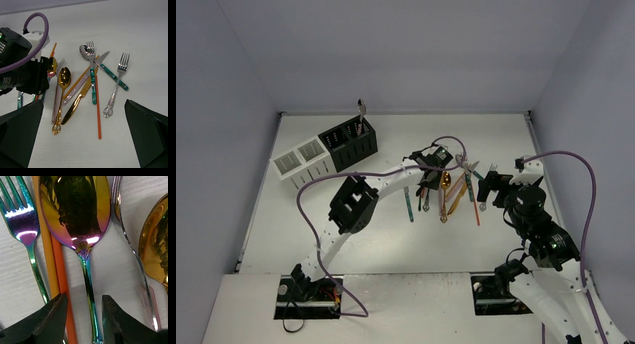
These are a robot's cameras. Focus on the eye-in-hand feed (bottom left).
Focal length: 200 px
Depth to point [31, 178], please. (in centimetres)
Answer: 13.3 centimetres, roughly.
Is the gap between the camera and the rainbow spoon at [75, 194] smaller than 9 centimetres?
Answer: No
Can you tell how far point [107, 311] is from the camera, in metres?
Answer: Point [107, 311] sits about 0.105 metres away.
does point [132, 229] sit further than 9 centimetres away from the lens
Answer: Yes
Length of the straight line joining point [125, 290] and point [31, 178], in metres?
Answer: roughly 0.100 metres
